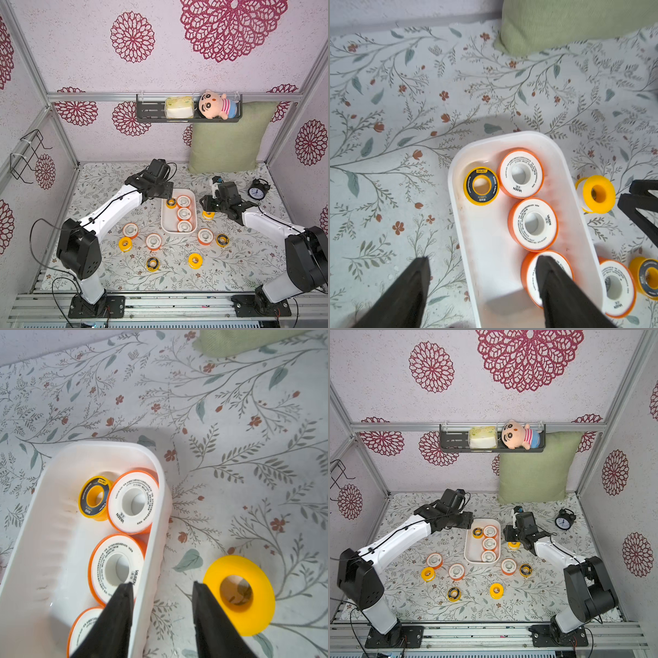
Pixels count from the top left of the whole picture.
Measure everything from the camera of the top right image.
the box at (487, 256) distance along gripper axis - 4.7 inches
